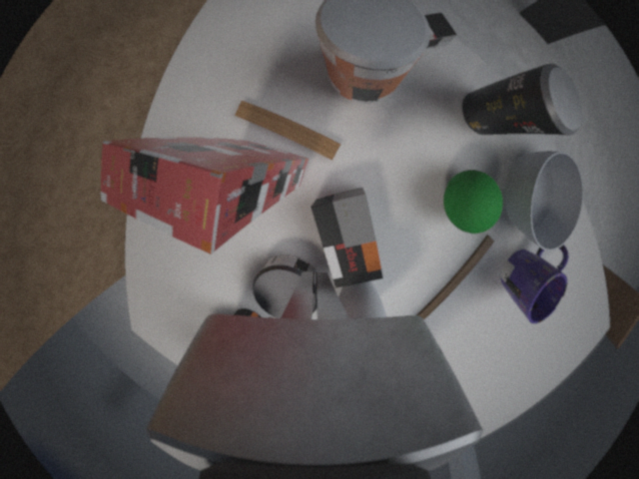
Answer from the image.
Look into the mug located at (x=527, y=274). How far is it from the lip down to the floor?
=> 8.0 cm
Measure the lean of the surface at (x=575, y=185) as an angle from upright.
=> 2°
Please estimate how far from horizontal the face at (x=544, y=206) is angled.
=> 1°
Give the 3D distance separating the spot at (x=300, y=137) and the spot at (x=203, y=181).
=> 17.1 cm
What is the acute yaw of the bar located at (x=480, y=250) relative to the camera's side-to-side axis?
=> 59°
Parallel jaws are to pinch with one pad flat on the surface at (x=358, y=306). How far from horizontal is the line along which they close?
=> 3°
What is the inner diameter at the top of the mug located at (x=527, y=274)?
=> 7.0 cm
